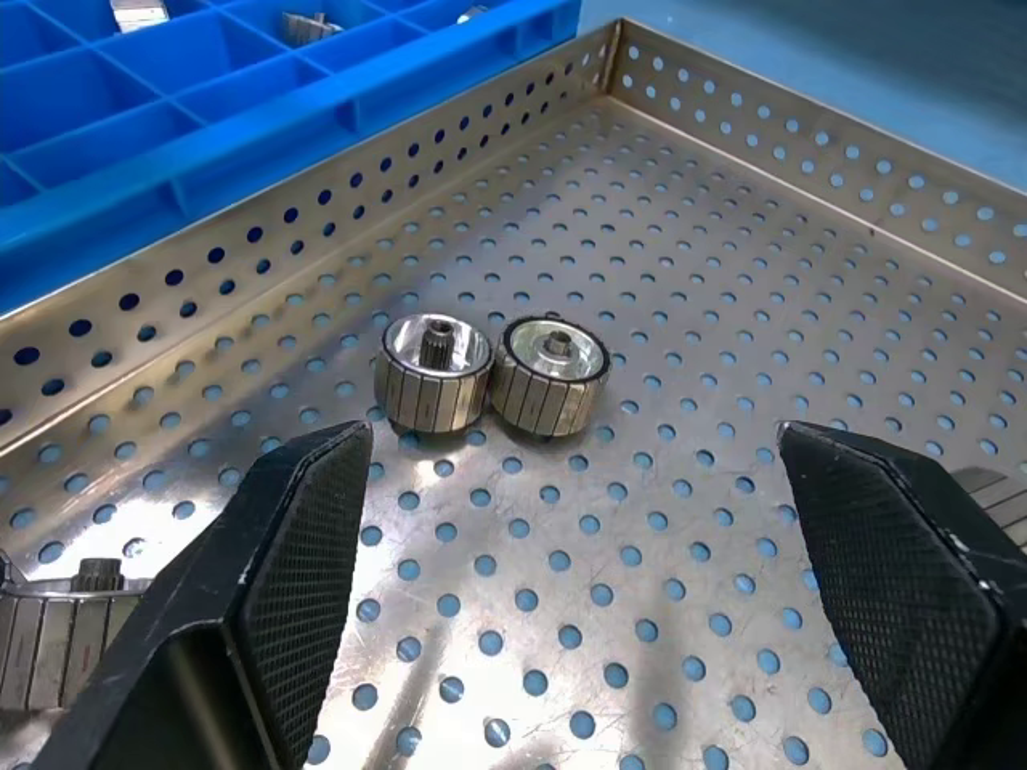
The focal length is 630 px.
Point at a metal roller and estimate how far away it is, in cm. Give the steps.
Position in the image: (551, 372)
Opposite edges: (523, 427), (569, 323)
Apparent size = √((569 − 523)² + (427 − 323)²) = 114 px
Actual size ≈ 3.8 cm
Distance = focal length × actual size ÷ apparent size = 630 × 3.8 ÷ 114 = 21.0 cm
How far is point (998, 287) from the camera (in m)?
0.27
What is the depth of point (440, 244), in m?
0.26
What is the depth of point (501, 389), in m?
0.20
